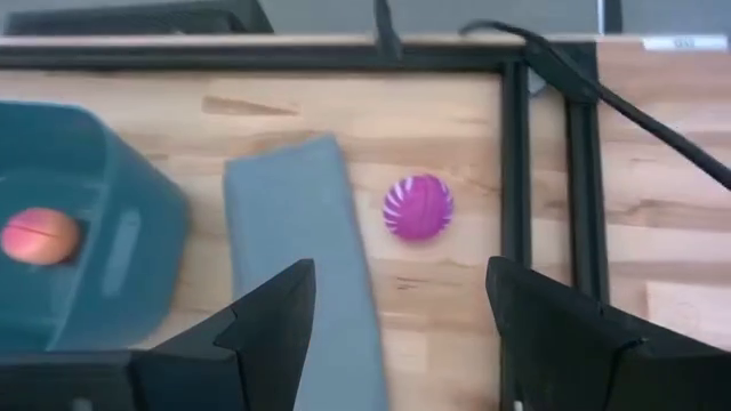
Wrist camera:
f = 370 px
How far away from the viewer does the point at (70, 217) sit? Somewhere near 34.5 centimeters.
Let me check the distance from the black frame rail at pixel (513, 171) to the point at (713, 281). ~16.8 centimeters
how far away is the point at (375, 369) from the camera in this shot Looks like 27.9 centimeters.
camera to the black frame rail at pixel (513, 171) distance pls The camera is 30.1 centimeters from the black frame rail at pixel (513, 171).
